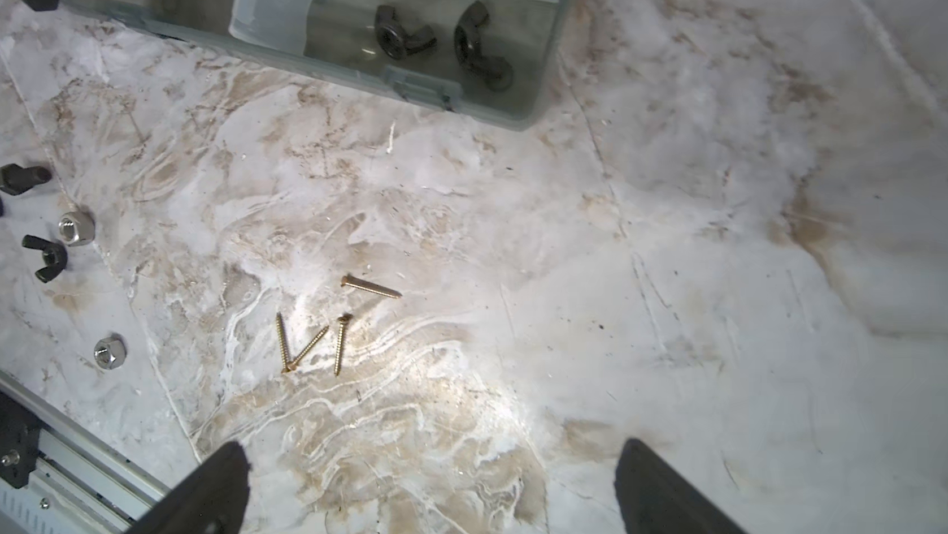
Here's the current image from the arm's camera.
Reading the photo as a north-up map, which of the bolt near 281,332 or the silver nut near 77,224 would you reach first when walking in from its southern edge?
the bolt
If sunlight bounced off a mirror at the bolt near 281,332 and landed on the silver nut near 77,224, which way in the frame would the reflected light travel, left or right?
left
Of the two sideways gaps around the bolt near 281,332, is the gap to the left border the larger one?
no
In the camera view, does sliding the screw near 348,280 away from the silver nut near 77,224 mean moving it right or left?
right
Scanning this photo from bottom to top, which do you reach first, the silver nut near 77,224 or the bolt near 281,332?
the bolt
